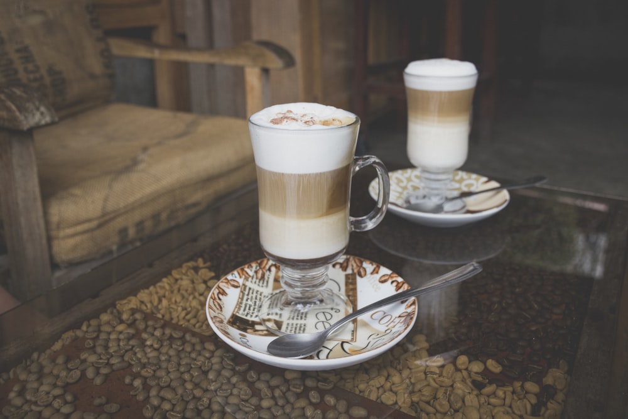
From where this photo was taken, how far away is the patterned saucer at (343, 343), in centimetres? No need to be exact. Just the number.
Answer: 61
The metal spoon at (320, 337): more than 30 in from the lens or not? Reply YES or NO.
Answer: NO
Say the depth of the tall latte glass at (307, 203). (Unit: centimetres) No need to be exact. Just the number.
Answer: 62
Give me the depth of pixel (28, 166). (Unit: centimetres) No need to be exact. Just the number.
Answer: 88
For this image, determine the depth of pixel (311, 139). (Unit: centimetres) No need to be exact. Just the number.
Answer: 60
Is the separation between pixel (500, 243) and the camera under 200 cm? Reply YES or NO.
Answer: YES
